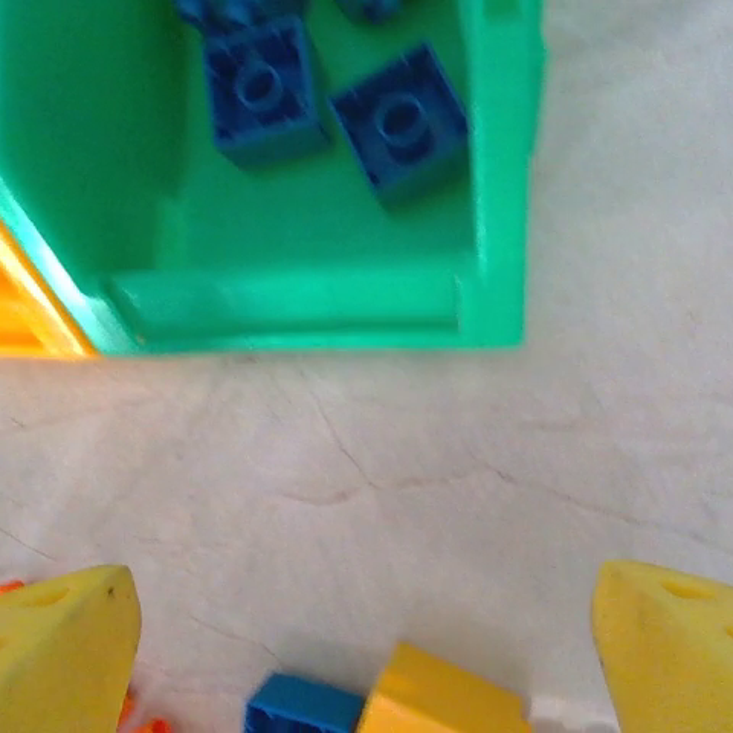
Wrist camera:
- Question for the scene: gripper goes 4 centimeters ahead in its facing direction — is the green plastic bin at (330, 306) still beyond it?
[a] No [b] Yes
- b
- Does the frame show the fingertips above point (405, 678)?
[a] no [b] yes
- b
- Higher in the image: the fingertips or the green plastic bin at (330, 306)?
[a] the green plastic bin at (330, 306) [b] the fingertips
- a
